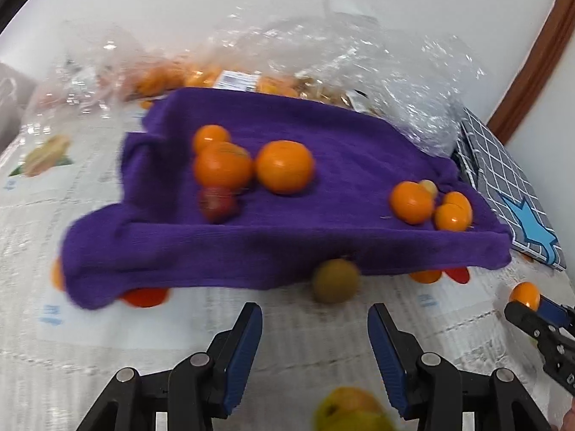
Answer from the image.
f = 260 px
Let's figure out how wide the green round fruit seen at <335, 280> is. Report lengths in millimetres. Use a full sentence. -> To grasp the green round fruit seen at <335, 280>, the gripper must open about 28 mm.
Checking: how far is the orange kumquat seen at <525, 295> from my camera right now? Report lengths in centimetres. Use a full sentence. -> The orange kumquat seen at <525, 295> sits 16.3 cm from the camera.
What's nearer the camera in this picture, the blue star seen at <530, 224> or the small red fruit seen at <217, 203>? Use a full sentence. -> Of the blue star seen at <530, 224> and the small red fruit seen at <217, 203>, nearest the camera position is the small red fruit.
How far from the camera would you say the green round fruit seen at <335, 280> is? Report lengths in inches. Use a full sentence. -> Measured from the camera, the green round fruit seen at <335, 280> is 5.5 in away.
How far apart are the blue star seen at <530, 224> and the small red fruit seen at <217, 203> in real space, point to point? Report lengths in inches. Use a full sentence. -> From the blue star seen at <530, 224> to the small red fruit seen at <217, 203> it is 17.7 in.
